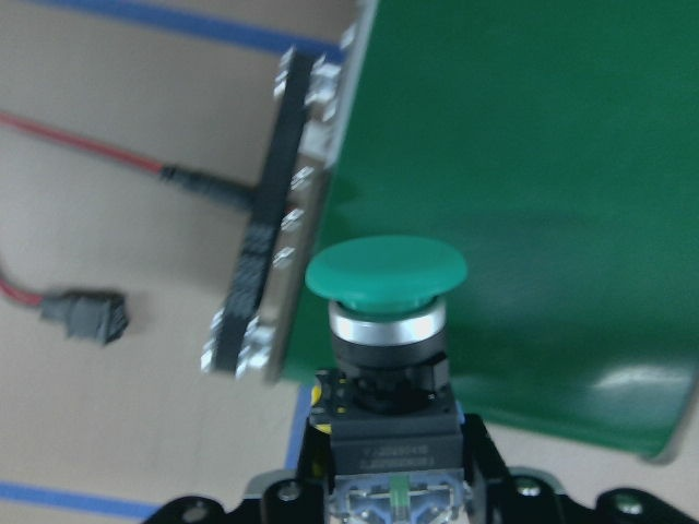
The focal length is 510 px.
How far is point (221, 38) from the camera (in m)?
0.230
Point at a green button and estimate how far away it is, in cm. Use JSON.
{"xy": [377, 275], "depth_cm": 13.7}
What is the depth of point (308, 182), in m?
0.173
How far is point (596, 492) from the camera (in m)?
0.274
